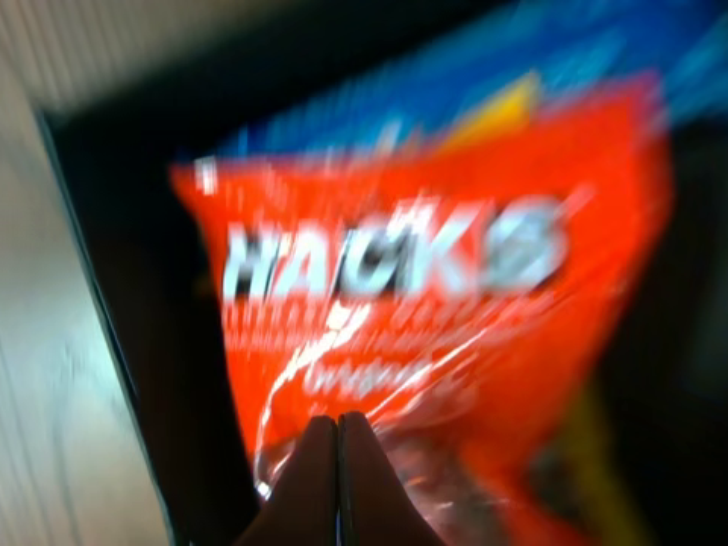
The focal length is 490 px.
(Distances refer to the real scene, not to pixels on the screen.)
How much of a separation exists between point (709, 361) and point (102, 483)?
0.249m

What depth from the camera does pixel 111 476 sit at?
8.64 inches

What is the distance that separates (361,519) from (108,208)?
0.360 feet

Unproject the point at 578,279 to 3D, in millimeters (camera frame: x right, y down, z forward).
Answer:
(50, 2, 119)

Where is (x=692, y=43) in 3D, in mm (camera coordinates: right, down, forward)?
(78, -55, 122)

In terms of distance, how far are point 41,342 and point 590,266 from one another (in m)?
0.233

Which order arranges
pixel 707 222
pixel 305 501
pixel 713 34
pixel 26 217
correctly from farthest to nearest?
pixel 26 217
pixel 707 222
pixel 713 34
pixel 305 501

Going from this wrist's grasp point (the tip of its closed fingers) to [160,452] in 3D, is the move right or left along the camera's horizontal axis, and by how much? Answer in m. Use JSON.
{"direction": "left", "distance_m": 0.046}

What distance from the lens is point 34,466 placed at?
229 mm

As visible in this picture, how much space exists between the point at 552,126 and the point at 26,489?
27.9 cm

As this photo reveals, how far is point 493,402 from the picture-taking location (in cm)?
12.4

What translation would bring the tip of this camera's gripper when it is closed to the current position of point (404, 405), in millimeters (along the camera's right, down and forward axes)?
(17, -1, 32)

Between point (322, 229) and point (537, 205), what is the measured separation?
0.175 ft

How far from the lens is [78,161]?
0.122m

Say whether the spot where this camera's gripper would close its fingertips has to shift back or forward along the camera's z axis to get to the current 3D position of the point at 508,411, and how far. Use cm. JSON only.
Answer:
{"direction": "forward", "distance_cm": 3.0}

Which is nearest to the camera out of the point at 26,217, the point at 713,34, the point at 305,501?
the point at 305,501

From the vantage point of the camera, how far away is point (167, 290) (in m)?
0.143

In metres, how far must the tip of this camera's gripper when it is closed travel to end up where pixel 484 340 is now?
0.049

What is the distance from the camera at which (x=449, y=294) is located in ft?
0.405

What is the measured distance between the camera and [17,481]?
23.2 centimetres

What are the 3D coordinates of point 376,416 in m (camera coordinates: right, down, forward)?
(0.003, 0.037, 0.128)

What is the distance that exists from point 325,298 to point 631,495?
0.423 feet

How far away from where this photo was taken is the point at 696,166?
0.158 m

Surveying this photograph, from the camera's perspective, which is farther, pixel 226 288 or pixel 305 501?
pixel 226 288

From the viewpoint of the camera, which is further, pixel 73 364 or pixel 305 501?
pixel 73 364

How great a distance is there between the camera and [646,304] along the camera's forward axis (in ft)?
0.546

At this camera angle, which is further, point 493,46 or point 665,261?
point 665,261
